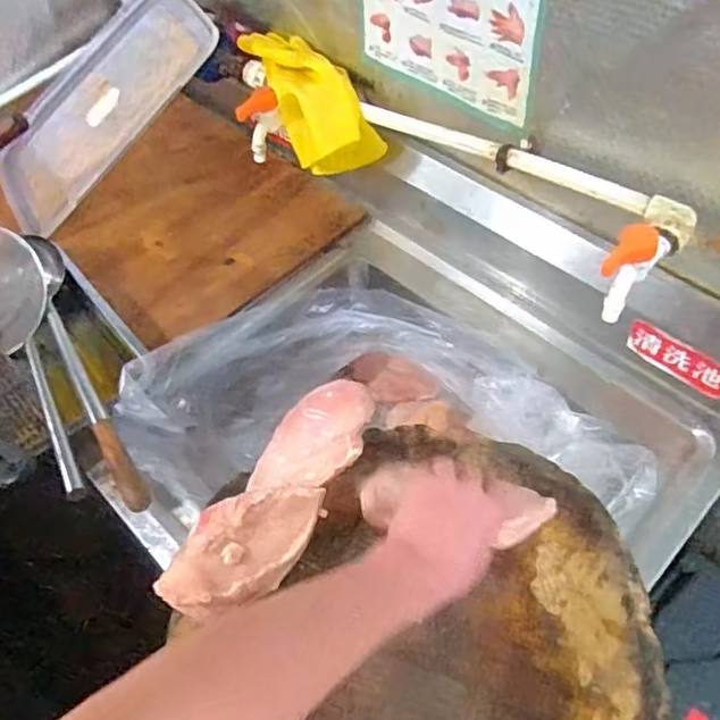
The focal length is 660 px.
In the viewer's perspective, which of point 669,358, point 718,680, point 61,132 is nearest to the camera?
point 669,358

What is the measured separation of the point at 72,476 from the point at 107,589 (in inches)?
6.49

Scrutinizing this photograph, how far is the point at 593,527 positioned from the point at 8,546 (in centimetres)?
63.0

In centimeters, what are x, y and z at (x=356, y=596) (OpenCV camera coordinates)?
(-0.3, 16.6, 46.0)

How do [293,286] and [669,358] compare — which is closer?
[669,358]

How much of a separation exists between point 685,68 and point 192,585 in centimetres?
62.2

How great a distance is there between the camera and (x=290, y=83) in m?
0.846

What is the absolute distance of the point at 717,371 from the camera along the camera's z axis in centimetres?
73.0

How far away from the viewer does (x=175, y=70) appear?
894 millimetres

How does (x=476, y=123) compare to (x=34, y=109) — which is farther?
(x=34, y=109)

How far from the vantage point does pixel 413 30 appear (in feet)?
2.487

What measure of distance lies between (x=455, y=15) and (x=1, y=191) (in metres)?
0.734

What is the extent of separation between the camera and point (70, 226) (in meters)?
0.963

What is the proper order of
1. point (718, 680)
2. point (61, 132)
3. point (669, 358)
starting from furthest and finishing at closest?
point (61, 132) > point (718, 680) > point (669, 358)

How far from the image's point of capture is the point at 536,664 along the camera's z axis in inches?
21.96

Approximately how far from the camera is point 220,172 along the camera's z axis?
1025 mm

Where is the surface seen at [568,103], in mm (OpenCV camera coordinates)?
(212, -260, 669)

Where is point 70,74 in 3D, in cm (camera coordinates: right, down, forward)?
(-46.7, -46.1, 106.4)

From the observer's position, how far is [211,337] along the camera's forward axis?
0.865m

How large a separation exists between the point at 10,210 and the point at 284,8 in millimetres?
504

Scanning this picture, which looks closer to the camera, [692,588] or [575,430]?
[575,430]

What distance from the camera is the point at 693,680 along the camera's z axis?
91.4 centimetres

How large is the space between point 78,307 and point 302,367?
31.7 centimetres
